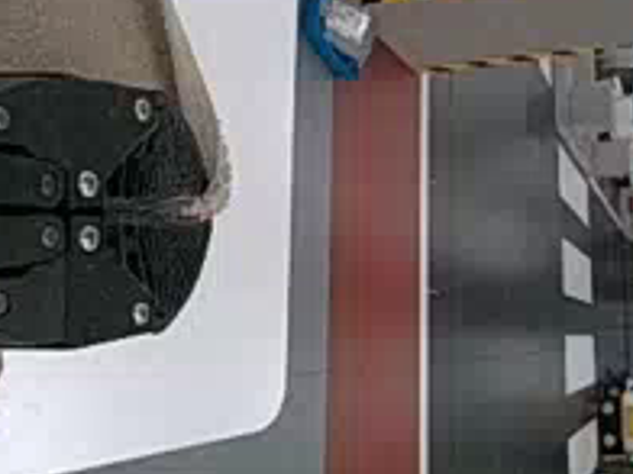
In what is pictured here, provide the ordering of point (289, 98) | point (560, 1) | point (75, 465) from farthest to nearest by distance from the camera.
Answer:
1. point (560, 1)
2. point (289, 98)
3. point (75, 465)

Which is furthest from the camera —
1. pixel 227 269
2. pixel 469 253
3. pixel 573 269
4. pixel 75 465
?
pixel 573 269

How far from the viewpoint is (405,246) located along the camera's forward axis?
3.02 m

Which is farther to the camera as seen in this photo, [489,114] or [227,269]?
[489,114]

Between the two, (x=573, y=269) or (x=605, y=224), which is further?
(x=605, y=224)

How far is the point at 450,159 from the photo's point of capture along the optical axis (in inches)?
143.81

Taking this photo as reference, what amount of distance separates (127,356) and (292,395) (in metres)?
1.75

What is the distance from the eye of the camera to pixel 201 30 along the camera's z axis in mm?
541

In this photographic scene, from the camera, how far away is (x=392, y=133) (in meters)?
2.96

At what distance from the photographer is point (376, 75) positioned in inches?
111.26

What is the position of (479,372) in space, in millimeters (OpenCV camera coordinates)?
(932, 774, 3925)

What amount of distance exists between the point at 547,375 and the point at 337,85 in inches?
152.67

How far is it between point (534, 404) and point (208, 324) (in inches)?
197.00

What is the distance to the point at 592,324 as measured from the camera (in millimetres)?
7900

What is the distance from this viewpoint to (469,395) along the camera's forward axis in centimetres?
374.1

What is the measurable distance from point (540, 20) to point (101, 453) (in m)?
2.51

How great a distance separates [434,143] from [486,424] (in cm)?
166.3

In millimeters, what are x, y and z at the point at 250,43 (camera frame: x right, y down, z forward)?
(-52, -161, 593)

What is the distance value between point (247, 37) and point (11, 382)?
0.32 meters

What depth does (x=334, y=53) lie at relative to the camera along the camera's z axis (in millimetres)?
2337

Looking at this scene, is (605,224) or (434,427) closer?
(434,427)

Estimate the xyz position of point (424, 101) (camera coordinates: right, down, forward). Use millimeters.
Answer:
(527, -654, 3331)

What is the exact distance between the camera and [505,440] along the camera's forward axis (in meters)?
4.30
